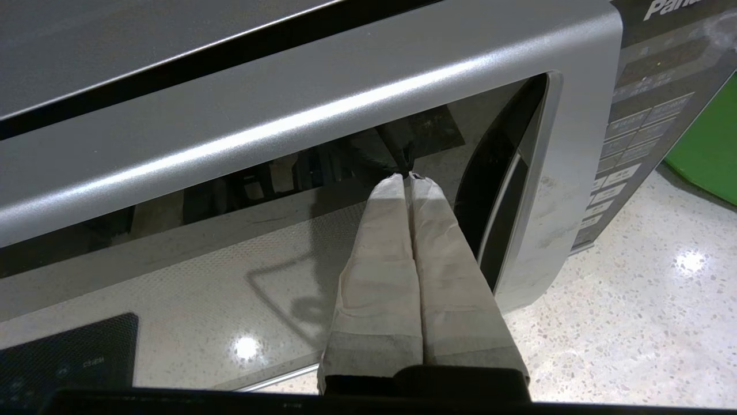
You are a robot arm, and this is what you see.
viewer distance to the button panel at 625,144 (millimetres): 181
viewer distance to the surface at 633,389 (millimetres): 278
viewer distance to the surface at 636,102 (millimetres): 155
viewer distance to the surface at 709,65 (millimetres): 150
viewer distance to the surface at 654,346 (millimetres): 289
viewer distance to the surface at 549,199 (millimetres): 151
